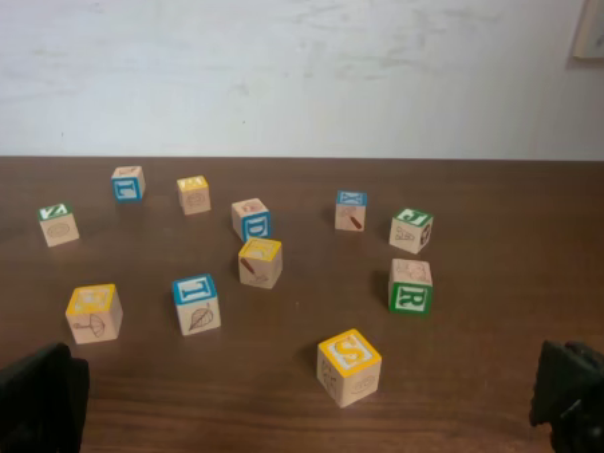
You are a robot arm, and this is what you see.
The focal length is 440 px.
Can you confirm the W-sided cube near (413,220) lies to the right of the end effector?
yep
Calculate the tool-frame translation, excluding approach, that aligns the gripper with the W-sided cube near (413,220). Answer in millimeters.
Move 116 millimeters to the right and 108 millimeters down.
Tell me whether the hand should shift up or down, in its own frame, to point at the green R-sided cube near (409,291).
Shift down.
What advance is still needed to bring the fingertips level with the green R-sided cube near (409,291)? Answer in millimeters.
It's 209 millimeters.
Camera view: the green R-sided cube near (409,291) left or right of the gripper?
From what I can see, right.
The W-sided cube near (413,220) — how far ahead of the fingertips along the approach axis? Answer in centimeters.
Looks like 29.9 centimeters.
